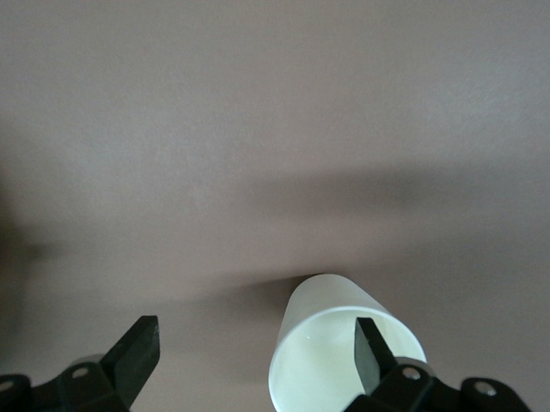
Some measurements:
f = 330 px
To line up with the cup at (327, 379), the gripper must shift right.
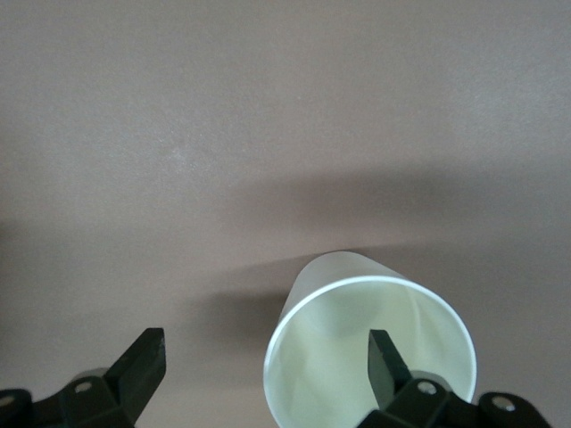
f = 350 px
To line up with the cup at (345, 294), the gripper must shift right.
